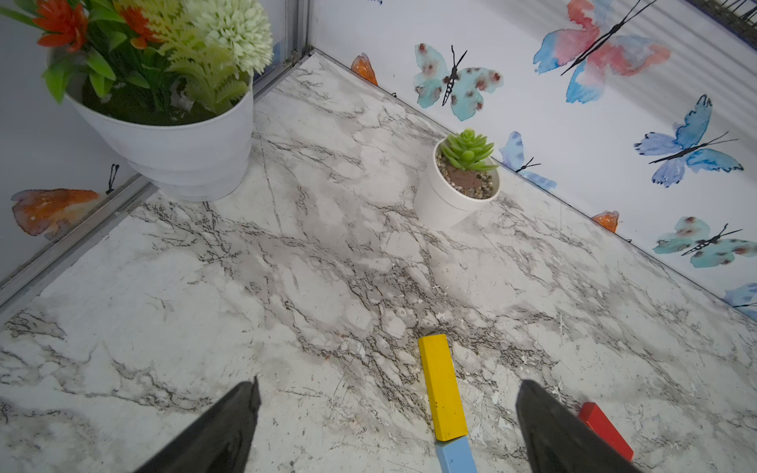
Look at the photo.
The yellow bar located at (448, 414) and the red bar located at (592, 416) differ in depth, and the closer of them is the yellow bar.
